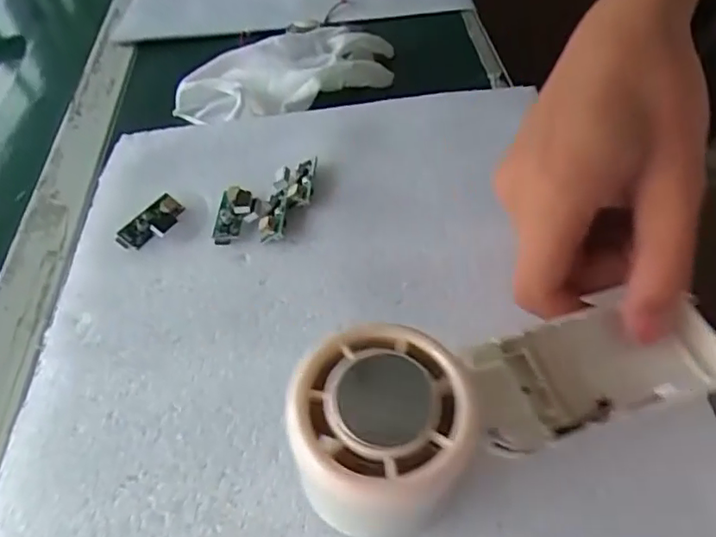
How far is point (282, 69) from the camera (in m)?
0.406
